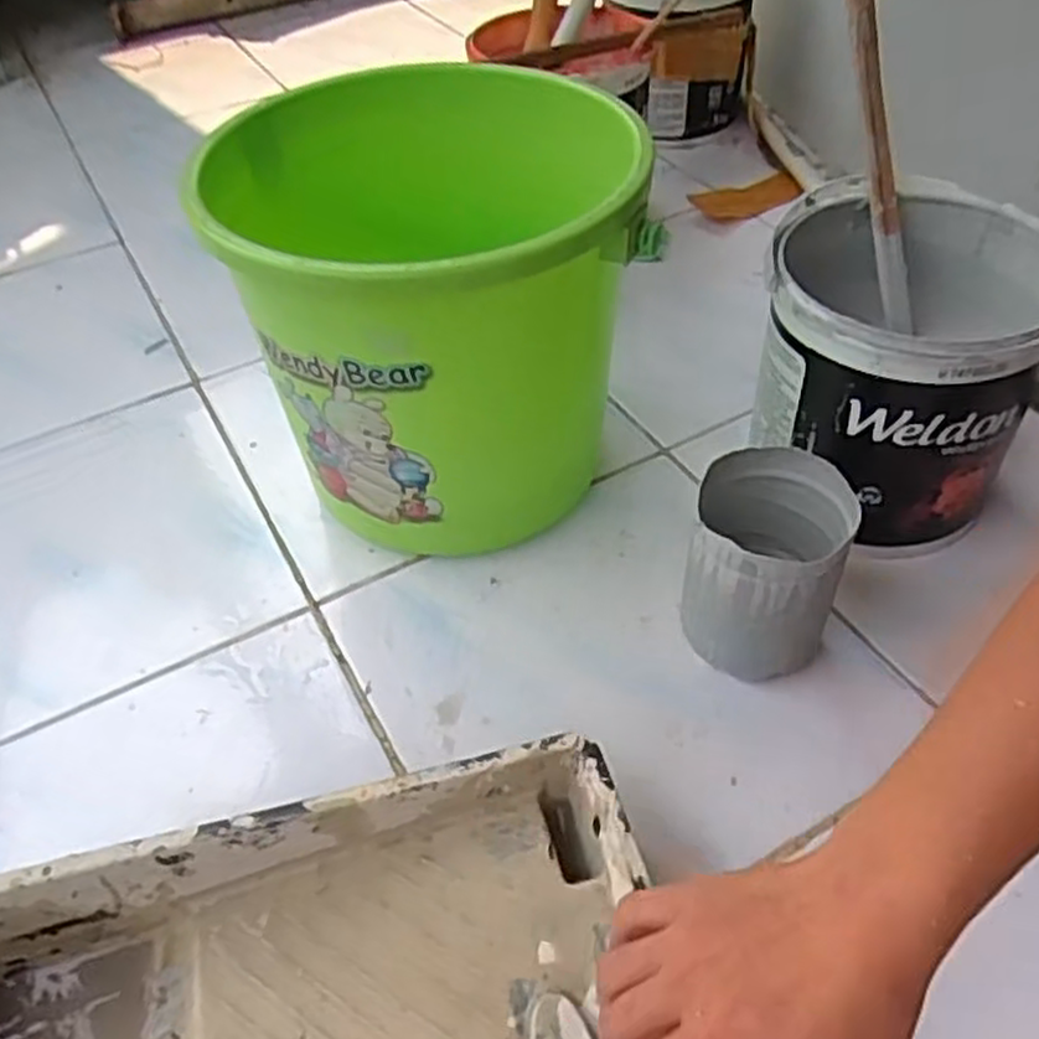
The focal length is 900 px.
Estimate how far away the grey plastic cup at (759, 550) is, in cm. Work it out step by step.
Edge pixels: (769, 447), (769, 680)
Actual size ~ 13.9 cm
Size in pixels = 680 - 447 = 233 px
Distance = focal length * actual size / size in pixels = 900 * 13.9 / 233 = 53.7 cm
